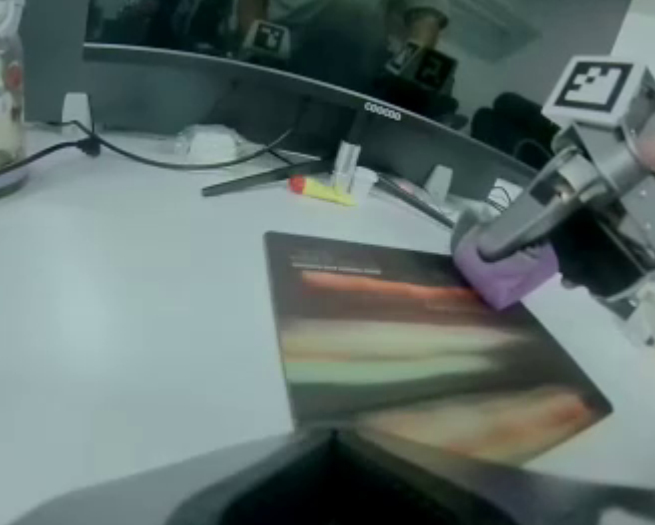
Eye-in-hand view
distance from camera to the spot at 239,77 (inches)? 10.4
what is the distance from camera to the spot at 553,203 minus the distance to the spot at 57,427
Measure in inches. 4.0
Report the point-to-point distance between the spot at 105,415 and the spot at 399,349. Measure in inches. 5.8
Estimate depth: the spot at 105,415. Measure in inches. 3.6
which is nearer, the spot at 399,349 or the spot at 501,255 spot at 399,349
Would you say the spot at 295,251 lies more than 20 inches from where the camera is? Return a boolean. False
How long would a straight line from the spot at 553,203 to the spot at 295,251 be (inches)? 7.4
